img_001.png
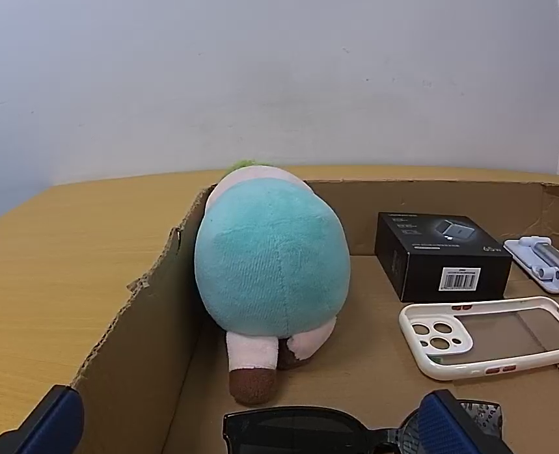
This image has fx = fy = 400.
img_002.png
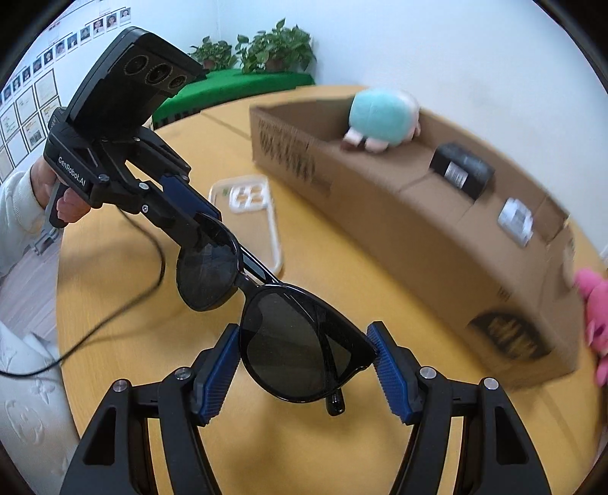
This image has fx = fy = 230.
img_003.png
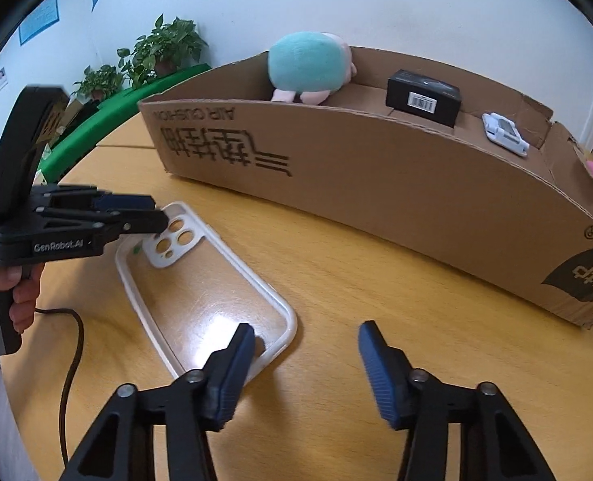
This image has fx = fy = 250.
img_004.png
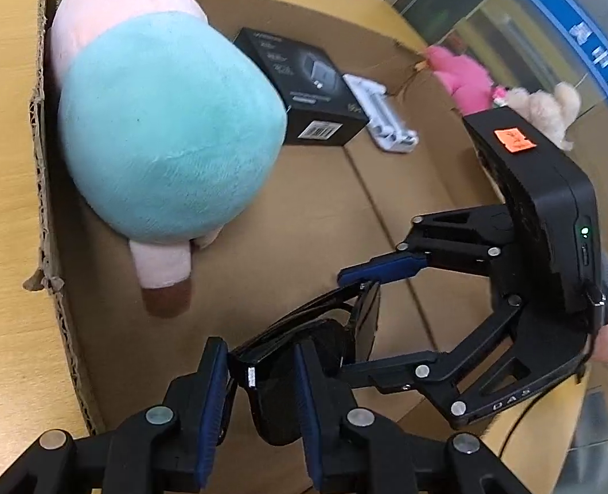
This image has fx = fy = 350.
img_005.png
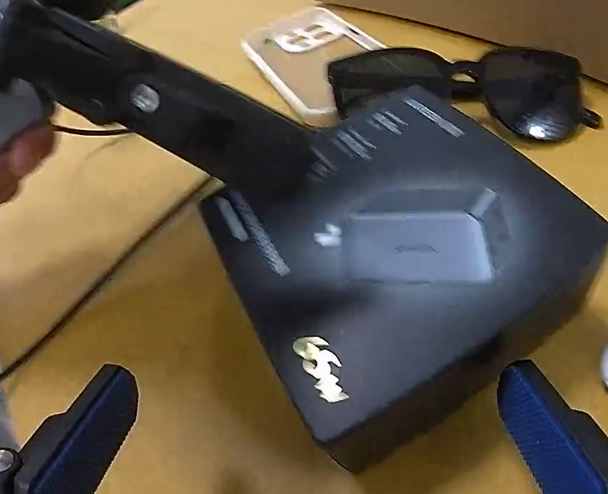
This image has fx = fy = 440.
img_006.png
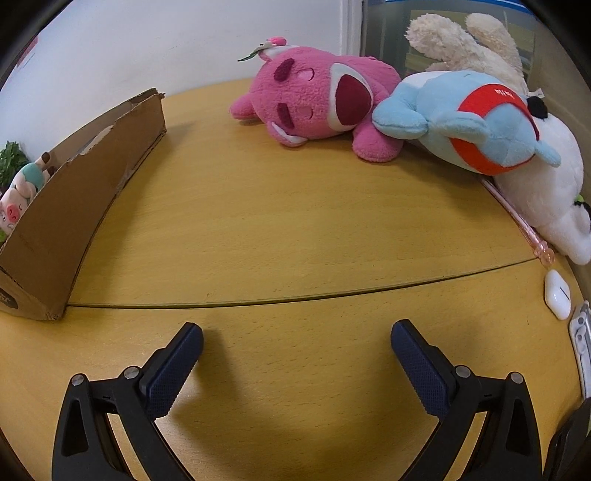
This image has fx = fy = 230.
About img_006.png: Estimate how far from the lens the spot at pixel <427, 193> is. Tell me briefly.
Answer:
182 mm, roughly.
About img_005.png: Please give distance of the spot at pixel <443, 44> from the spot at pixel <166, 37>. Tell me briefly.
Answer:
Roughly 286 mm in a straight line.
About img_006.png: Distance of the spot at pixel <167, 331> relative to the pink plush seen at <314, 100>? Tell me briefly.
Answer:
Somewhere around 220 mm.
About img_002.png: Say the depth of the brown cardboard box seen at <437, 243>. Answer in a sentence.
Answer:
I'd say 148 mm.
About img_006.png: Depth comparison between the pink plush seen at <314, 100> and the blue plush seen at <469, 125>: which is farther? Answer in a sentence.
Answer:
The pink plush is more distant.
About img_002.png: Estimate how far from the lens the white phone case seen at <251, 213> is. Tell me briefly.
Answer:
Depth: 259 mm.
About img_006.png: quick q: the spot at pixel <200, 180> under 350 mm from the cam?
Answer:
Yes.
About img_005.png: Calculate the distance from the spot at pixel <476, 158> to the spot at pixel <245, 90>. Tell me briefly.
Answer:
roughly 191 mm
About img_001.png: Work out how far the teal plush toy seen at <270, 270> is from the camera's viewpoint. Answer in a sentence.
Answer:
The depth is 210 mm.
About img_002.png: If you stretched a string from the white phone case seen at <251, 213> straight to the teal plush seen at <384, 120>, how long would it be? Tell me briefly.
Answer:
Around 240 mm, point to point.
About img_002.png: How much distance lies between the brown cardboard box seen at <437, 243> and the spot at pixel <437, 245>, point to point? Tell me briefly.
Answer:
Roughly 1 mm in a straight line.
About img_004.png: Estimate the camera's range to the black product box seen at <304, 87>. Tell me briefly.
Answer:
About 268 mm.
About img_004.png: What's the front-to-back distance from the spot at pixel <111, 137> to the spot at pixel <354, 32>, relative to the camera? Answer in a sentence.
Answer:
The spot at pixel <354, 32> sits 224 mm further back.
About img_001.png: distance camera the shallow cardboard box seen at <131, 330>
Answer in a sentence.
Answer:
I'd say 160 mm.
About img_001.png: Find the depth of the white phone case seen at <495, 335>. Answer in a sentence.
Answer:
I'd say 260 mm.
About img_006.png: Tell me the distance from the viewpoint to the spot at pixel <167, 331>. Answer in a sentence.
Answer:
It's roughly 112 mm from the lens.
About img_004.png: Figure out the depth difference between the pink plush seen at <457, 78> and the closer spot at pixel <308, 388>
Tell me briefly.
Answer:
Estimated 455 mm.
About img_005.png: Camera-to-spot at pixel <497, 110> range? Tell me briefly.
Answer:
184 mm.
